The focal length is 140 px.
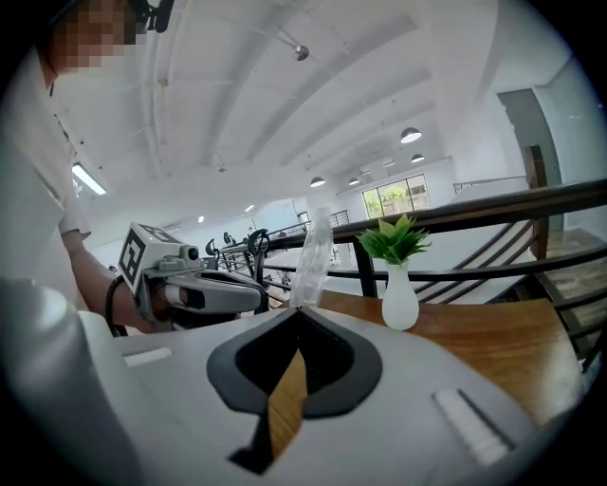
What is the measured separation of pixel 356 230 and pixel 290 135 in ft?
15.341

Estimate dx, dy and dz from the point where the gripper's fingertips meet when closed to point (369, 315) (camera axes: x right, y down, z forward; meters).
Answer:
(0.251, 0.221, 0.342)

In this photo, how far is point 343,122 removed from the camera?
356.3cm

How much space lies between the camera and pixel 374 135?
13.596 feet

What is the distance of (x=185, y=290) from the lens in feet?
0.358

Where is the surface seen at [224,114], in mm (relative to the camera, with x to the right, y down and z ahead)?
(-1674, -2724, 2322)

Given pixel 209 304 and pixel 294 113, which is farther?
pixel 294 113

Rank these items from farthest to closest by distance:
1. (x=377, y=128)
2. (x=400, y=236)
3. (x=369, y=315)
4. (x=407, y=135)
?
1. (x=377, y=128)
2. (x=407, y=135)
3. (x=369, y=315)
4. (x=400, y=236)

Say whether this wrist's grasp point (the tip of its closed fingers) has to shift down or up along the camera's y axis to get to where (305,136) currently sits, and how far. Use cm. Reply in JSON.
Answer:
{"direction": "up", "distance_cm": 347.6}

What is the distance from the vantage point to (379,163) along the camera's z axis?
5.443 m

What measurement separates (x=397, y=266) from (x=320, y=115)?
4.639 metres

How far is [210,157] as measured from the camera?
356.6cm

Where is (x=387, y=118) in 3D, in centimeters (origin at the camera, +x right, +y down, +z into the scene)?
(272.6, -380.7, 331.1)

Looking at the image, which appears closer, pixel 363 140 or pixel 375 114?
pixel 375 114

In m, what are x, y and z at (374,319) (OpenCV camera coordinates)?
(0.250, 0.275, 0.422)

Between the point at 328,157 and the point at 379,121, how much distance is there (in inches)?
93.59

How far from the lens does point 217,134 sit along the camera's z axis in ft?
9.297

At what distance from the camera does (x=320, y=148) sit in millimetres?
4886

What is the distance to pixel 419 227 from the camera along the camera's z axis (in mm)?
408

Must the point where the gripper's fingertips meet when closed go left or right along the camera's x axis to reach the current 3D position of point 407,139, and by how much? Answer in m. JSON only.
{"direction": "right", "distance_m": 2.510}

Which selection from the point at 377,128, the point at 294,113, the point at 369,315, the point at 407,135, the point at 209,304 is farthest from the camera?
the point at 377,128

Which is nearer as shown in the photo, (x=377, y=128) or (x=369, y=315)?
(x=369, y=315)

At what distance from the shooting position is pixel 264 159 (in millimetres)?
4896

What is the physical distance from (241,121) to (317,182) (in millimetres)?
3001

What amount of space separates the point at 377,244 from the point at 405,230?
0.077m

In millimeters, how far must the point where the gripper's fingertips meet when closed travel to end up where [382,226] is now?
335

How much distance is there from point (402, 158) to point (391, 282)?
709.1 cm
